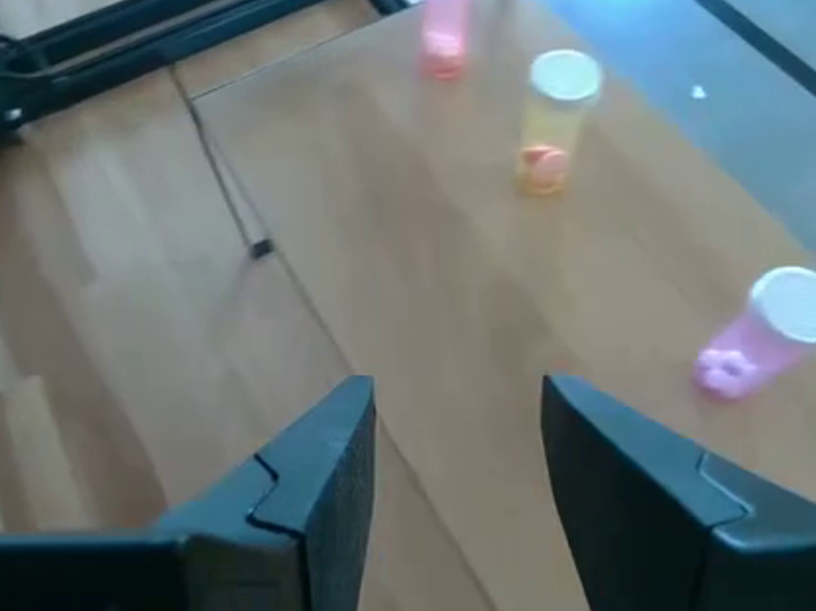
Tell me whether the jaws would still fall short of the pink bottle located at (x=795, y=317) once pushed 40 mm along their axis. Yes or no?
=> Yes.
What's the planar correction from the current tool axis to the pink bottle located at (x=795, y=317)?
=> 108 mm to the right, 20 mm down.
